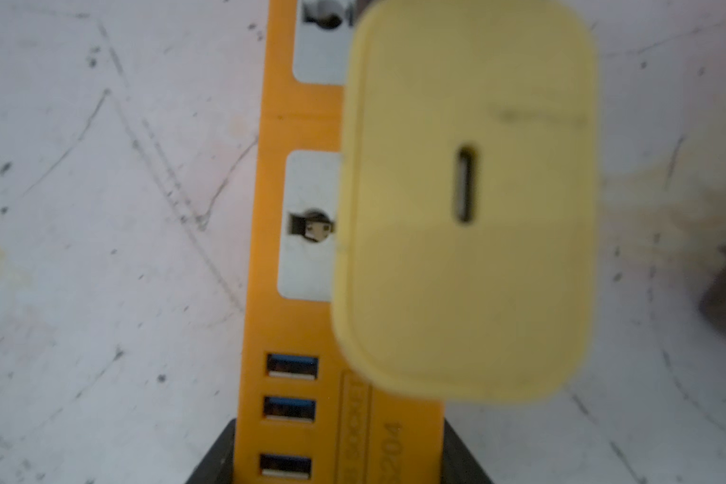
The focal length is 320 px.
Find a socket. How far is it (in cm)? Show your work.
Position in the image: (313, 167)
Opposite edges: (303, 299), (314, 151)
Span in pixels = sqrt((314 - 303)**2 + (299 - 151)**2) = 148 px
Real span ~ 3.1 cm
Depth = focal length * real span / span in pixels = 320 * 3.1 / 148 = 6.7 cm
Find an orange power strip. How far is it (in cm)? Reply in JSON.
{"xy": [338, 447], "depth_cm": 6.6}
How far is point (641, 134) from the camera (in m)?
0.110
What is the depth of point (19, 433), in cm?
11.2
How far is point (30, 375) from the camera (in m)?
0.112
